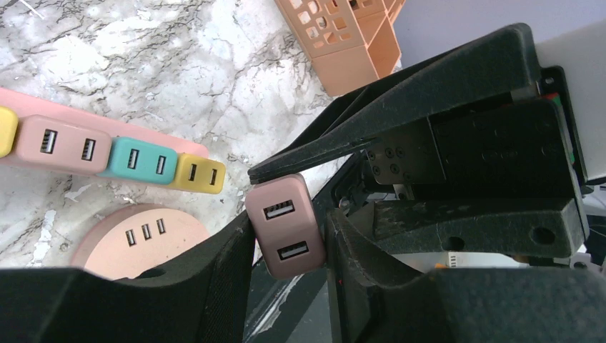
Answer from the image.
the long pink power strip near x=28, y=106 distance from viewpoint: 18.7 centimeters
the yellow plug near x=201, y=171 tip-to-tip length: 3.8 centimeters
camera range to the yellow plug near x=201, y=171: 23.0 centimeters
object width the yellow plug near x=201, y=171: 2.5 centimeters
